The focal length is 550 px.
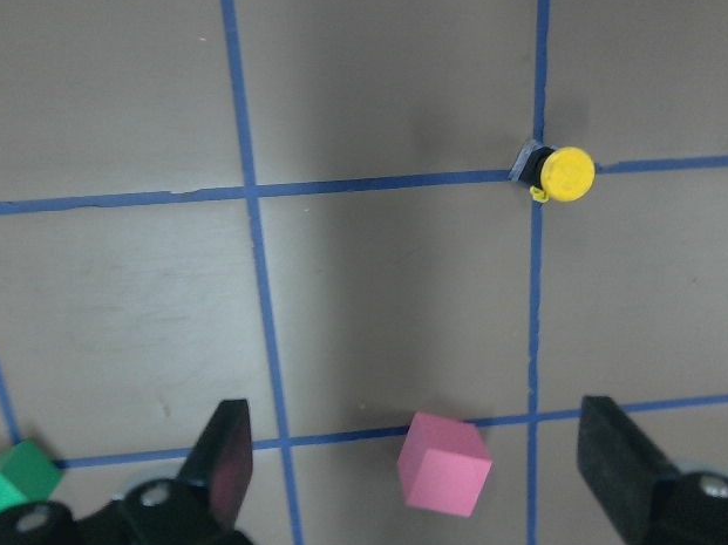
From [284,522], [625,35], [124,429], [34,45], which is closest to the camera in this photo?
[34,45]

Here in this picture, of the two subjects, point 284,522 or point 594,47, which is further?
point 284,522

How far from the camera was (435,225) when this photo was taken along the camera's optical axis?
1.521ft

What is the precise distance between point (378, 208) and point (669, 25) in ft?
0.90

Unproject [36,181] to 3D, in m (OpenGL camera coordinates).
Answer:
(-0.255, 0.071, -0.431)

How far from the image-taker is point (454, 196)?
18.02 inches

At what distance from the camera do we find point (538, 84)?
0.44 metres

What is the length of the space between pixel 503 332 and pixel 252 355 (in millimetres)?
226

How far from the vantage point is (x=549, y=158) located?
1.257ft

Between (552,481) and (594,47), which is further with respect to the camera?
(552,481)

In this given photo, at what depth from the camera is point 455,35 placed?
421 mm

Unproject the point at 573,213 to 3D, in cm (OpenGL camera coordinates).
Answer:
(18.1, 5.1, -46.9)

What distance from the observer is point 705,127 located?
1.494 feet

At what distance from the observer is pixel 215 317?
18.67 inches

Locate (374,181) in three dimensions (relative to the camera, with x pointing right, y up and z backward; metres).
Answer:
(0.009, 0.075, -0.449)

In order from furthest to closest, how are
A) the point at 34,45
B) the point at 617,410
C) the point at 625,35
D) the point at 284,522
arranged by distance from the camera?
the point at 284,522
the point at 625,35
the point at 34,45
the point at 617,410

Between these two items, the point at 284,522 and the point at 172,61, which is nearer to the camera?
the point at 172,61

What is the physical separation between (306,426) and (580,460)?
15.56 inches

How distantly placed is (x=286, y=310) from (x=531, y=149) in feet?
0.80

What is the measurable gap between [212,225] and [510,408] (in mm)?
320

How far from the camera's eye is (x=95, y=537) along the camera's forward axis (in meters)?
0.10

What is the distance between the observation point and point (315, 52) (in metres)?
0.42

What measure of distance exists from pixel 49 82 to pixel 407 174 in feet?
0.91
